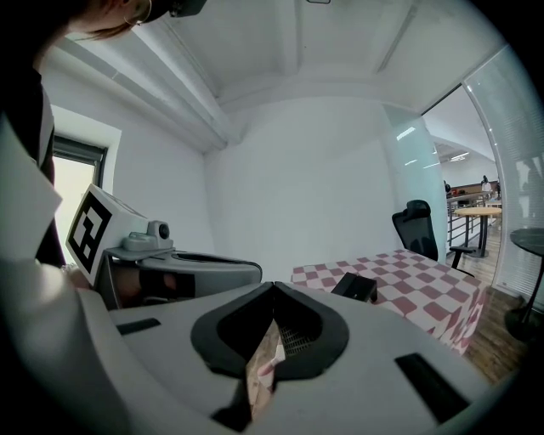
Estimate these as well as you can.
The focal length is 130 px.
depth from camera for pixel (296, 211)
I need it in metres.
Close to 1.298 m.
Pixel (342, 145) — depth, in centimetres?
Around 119.9 cm.
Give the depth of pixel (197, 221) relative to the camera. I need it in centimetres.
About 126.2 cm.
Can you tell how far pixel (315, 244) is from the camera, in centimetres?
It's 128.6 cm away.
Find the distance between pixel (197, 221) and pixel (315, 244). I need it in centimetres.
My estimate is 127.8 cm.
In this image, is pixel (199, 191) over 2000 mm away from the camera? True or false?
False.
